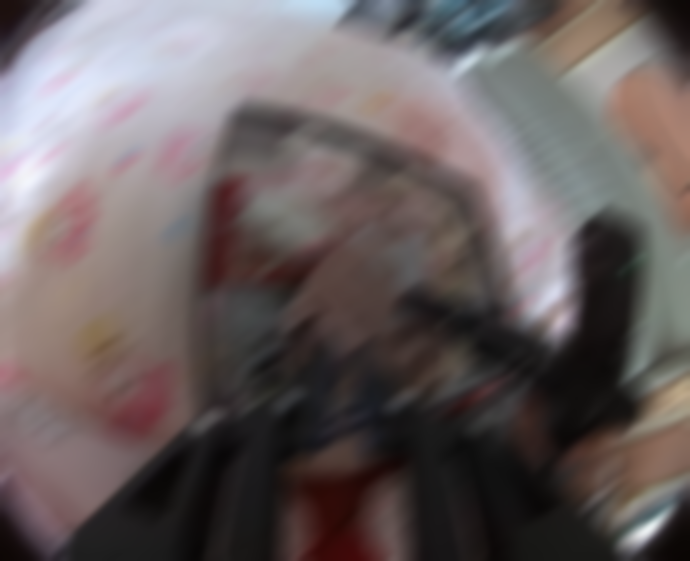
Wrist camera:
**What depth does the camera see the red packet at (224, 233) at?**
approximately 179 millimeters

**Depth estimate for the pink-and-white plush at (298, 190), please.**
approximately 162 millimeters

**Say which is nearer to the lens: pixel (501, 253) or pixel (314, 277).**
pixel (314, 277)

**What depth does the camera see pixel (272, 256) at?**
approximately 172 millimeters

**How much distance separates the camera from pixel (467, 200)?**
approximately 307 millimeters

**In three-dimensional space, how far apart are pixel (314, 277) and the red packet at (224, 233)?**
approximately 79 millimeters

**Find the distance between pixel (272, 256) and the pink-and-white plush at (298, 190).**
approximately 46 millimeters

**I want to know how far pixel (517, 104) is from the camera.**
approximately 719 millimeters

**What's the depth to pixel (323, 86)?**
approximately 410 millimeters

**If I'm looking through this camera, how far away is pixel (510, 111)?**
approximately 743 millimeters

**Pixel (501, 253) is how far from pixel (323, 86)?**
approximately 466 millimeters

